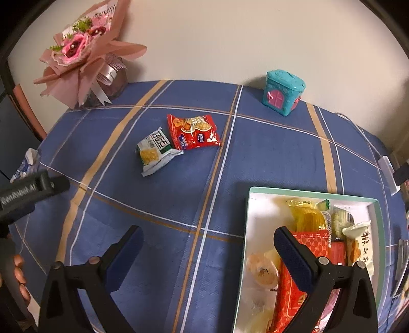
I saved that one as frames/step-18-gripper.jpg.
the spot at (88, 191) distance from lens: 219 mm
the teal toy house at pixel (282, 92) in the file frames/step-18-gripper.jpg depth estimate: 261 mm
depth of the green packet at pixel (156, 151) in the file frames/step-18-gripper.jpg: 225 mm
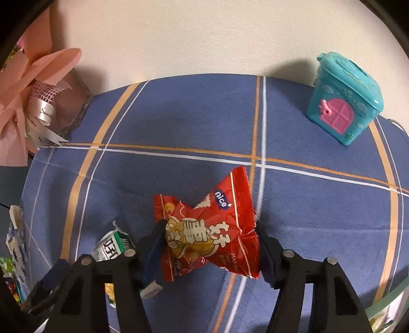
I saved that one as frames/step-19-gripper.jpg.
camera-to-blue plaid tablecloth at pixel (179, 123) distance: 173 mm
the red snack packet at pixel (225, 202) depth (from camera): 89 mm
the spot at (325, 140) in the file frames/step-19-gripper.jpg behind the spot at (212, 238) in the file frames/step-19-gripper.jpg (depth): 53 mm
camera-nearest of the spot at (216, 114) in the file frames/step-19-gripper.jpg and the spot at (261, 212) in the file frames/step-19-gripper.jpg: The spot at (261, 212) in the file frames/step-19-gripper.jpg
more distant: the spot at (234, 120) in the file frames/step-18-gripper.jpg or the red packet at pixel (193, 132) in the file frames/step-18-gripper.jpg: The spot at (234, 120) in the file frames/step-18-gripper.jpg
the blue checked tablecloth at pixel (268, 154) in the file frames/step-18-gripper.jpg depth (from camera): 247 mm
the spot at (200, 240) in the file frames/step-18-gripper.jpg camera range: 186 mm
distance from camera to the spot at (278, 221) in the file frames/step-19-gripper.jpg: 119 mm
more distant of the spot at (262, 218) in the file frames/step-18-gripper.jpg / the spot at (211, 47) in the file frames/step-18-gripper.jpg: The spot at (211, 47) in the file frames/step-18-gripper.jpg
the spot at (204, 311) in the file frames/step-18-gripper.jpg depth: 140 mm
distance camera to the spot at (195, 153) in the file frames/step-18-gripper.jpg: 249 mm
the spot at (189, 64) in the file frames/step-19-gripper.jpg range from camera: 200 mm
